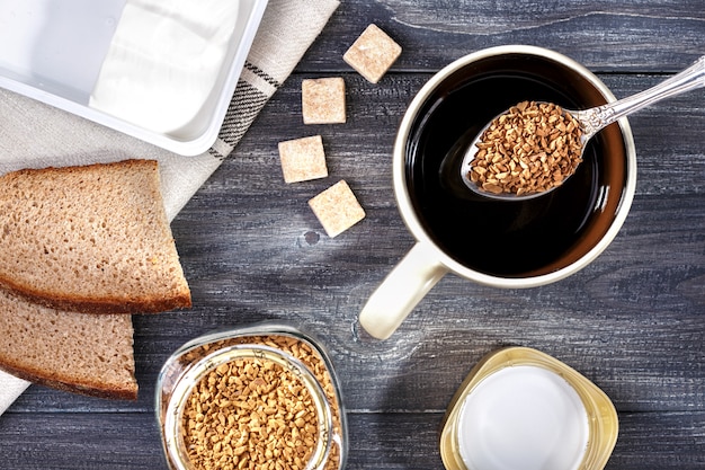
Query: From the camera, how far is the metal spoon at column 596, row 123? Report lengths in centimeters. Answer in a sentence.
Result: In camera coordinates, the metal spoon at column 596, row 123 has a depth of 40.2 cm.
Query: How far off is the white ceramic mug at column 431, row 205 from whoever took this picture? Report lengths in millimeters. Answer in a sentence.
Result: The distance between the lens and the white ceramic mug at column 431, row 205 is 436 mm.
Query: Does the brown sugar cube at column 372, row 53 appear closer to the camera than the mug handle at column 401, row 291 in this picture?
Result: Nope.
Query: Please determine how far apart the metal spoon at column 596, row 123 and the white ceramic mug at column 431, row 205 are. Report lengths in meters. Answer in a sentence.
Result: The Euclidean distance from the metal spoon at column 596, row 123 to the white ceramic mug at column 431, row 205 measures 0.069 m.
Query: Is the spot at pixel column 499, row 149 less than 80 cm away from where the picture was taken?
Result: Yep.
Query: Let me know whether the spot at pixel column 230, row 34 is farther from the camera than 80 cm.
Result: Nope.
